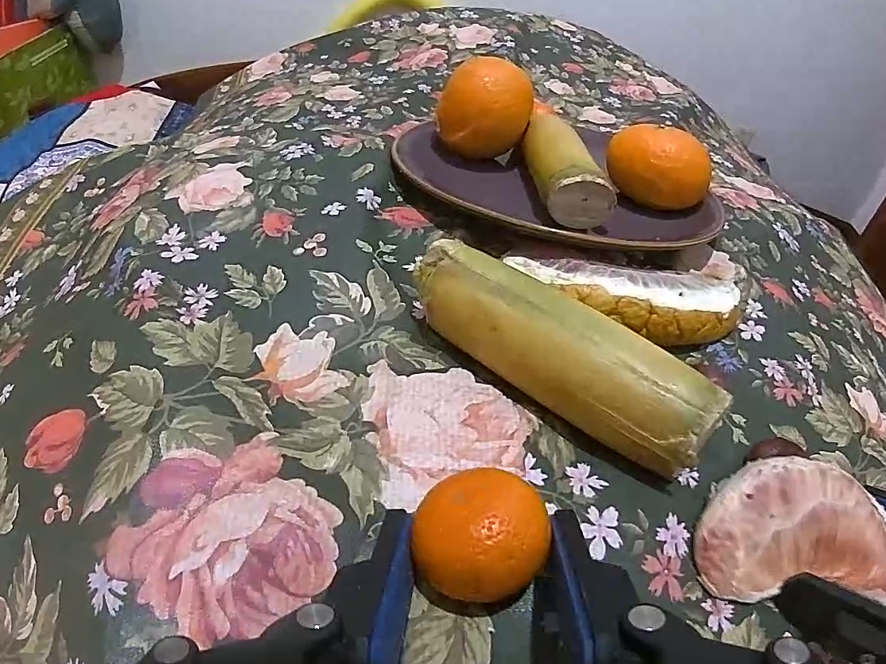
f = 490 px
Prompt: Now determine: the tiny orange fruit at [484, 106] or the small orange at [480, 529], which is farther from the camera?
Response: The tiny orange fruit, by depth.

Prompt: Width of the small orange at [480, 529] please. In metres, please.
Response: That'd be about 0.031 metres.

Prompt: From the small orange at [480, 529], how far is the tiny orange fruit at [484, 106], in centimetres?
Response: Close to 22.8 centimetres.

